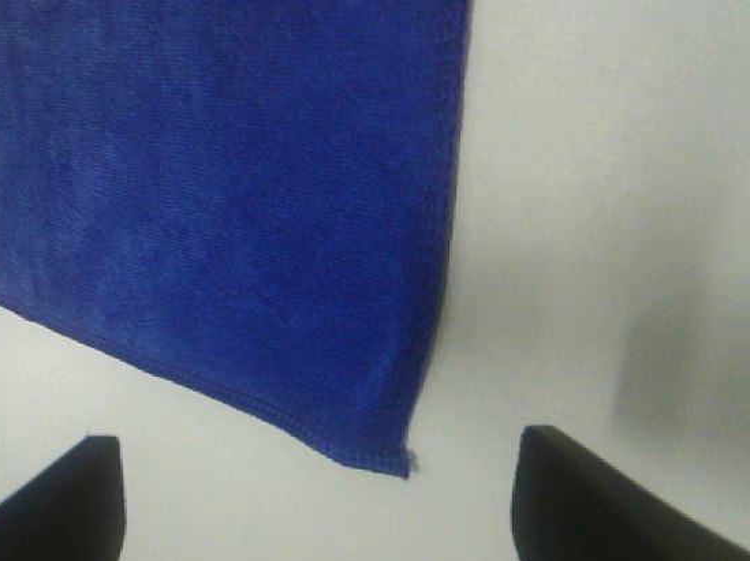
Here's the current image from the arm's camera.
The up/down move of the end effector in its own frame that lines it up with the blue towel at (x=201, y=187) is 40 mm up.
In this image, the blue towel at (x=201, y=187) sits on the gripper's left.
The camera depth at the blue towel at (x=201, y=187) is 165 mm.
